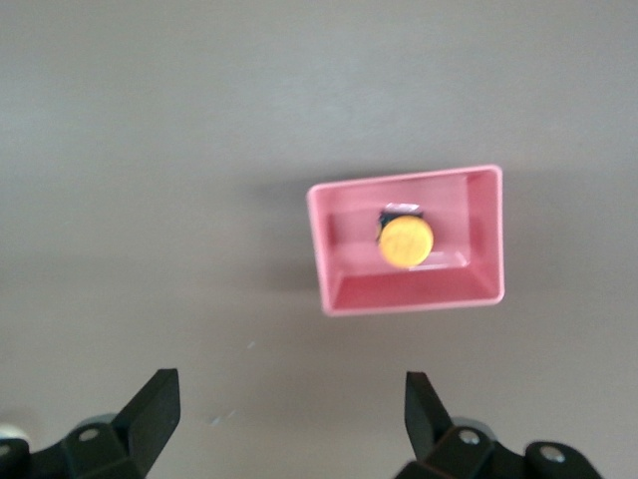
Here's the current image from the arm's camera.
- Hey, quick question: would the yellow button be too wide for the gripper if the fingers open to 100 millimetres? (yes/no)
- no
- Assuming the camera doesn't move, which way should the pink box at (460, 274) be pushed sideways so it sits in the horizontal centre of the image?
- left
